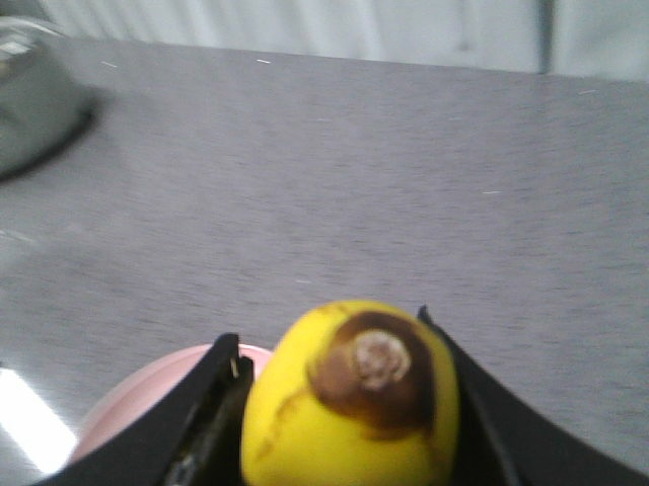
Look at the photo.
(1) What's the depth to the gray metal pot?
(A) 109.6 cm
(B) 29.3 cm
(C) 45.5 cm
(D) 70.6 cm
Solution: D
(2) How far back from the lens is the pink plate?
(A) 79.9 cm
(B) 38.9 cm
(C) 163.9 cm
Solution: B
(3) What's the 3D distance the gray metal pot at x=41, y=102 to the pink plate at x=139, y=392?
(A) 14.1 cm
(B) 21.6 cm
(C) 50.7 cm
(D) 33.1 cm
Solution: C
